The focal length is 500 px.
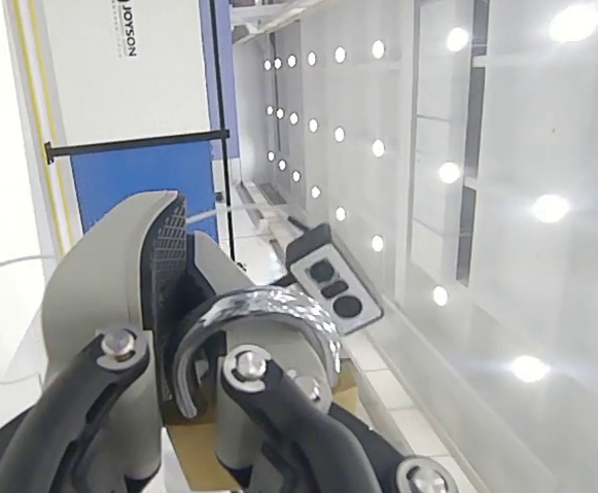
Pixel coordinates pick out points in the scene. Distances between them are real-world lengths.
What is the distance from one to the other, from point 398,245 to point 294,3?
5175 millimetres

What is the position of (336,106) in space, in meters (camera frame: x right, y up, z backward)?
(0.771, 2.974, -10.779)

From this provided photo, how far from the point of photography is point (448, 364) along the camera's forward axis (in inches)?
370.40

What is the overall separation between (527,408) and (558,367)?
930 mm

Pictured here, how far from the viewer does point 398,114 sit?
30.722ft

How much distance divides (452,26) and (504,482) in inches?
290.41

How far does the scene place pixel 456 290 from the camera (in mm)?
9112

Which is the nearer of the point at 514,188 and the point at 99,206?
the point at 99,206

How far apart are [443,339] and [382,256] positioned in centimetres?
190.8

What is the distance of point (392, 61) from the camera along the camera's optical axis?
367.71 inches

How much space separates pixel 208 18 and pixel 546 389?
7.30 meters

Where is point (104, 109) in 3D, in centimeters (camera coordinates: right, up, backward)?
(-115.8, 83.1, -280.2)

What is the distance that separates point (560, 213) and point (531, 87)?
1.79 metres

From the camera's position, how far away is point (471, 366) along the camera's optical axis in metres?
8.98

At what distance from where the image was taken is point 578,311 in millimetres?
7291

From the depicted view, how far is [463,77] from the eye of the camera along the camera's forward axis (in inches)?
328.69

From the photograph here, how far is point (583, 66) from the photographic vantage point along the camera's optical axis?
6818 mm

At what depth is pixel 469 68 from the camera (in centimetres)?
823.9

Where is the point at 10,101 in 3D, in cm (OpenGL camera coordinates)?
(-37.9, 19.5, -59.1)
